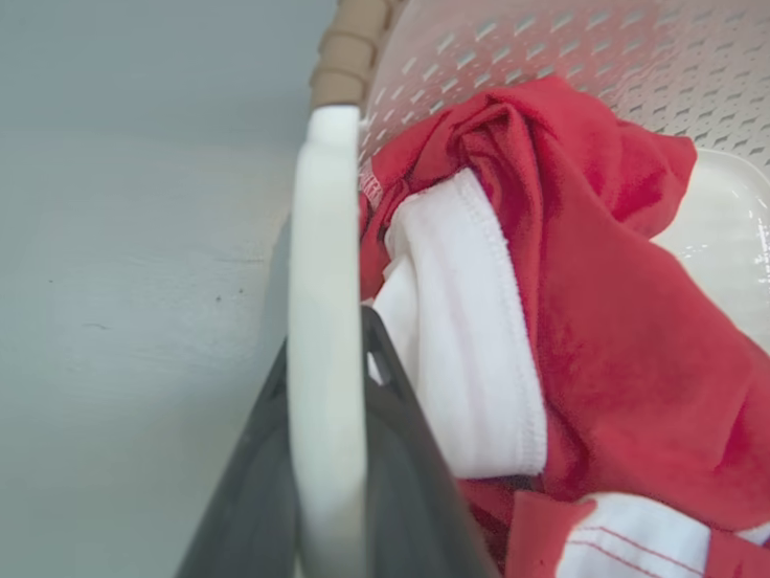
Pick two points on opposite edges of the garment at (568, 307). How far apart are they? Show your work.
True size: about 14.2 cm
Edge pixels: (466, 103), (701, 572)
Apparent size = sqrt((701 - 466)^2 + (572 - 103)^2) = 525 px
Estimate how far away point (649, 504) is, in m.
0.124
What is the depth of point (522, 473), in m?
0.139
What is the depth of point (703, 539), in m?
0.122
